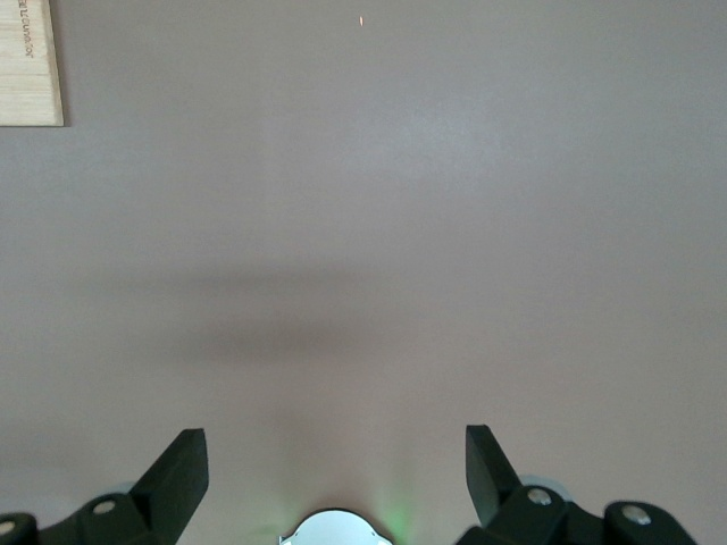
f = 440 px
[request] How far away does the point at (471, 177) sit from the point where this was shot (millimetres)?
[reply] 623
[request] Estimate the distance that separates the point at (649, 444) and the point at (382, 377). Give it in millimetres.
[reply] 445
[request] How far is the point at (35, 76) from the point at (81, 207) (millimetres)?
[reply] 178
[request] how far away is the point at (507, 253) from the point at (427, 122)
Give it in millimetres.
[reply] 221
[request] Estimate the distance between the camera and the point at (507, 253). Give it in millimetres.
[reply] 644
